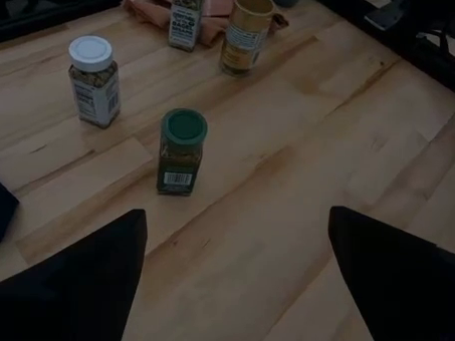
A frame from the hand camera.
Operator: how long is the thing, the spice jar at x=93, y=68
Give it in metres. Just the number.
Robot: 0.108
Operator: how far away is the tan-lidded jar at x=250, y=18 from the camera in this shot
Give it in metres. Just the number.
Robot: 0.438
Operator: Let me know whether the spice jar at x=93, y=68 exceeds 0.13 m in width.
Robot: No
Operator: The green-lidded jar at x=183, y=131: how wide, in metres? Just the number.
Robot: 0.042
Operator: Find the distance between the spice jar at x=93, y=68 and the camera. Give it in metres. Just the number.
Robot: 0.345
